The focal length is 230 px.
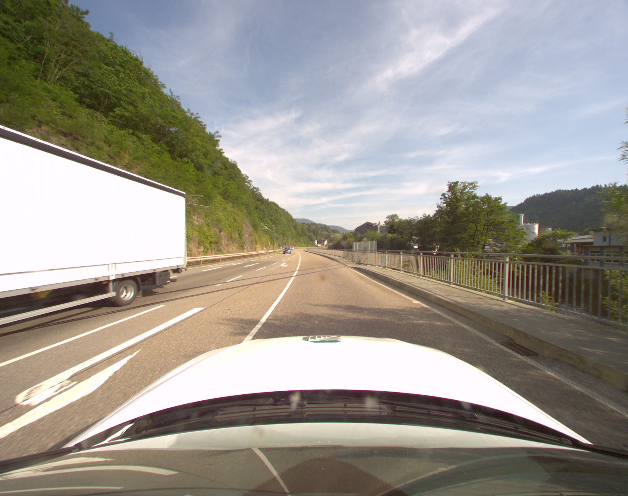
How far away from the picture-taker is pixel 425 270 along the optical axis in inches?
402

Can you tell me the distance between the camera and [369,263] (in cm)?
1934

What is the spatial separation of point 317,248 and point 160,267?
62.2 meters

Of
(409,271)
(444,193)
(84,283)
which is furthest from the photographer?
(444,193)

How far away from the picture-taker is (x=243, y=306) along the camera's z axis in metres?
6.34

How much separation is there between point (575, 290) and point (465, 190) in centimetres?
6152

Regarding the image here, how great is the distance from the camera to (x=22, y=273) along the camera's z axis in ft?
13.5

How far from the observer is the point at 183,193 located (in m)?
8.91

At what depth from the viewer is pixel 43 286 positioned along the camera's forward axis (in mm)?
4439

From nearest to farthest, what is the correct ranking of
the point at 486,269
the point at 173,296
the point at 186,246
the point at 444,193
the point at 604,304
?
the point at 604,304
the point at 486,269
the point at 173,296
the point at 186,246
the point at 444,193

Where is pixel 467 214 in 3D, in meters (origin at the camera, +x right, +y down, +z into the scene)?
(29.75, -6.37, 46.95)

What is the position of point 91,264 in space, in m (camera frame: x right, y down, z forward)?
(-5.17, 0.41, 5.37)

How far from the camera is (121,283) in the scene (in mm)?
7059

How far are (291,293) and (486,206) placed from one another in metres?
50.9

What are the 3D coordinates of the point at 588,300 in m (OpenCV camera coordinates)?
(4.78, 0.94, 4.15)

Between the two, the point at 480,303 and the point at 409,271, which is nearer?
the point at 480,303

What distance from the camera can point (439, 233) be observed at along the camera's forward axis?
56927mm

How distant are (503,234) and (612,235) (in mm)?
49853

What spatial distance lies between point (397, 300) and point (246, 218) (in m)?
69.0

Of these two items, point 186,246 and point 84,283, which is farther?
point 186,246

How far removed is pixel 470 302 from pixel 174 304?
7988mm

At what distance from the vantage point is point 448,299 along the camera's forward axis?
6.07 meters

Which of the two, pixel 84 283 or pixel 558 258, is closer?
pixel 558 258
